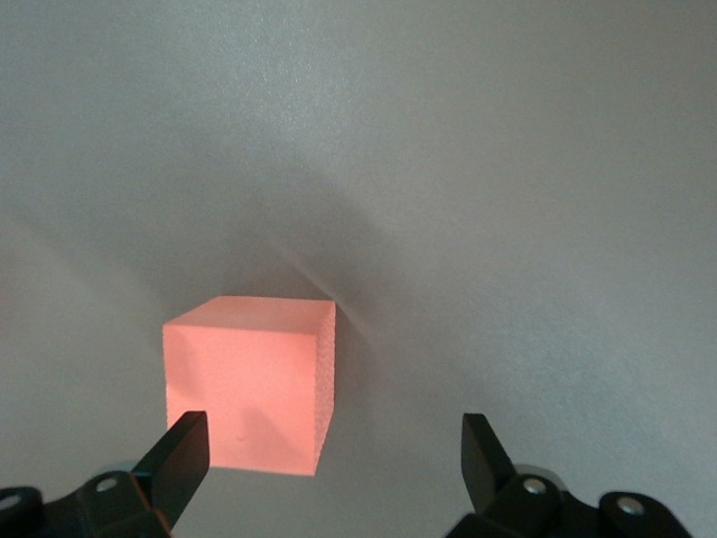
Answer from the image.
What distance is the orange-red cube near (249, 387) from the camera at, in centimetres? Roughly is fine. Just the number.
17
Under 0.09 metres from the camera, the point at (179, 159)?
no
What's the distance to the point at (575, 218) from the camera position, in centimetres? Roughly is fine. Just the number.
22
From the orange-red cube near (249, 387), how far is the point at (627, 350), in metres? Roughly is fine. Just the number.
0.19
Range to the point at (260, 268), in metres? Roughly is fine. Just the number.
0.23
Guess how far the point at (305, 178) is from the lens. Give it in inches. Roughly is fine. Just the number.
9
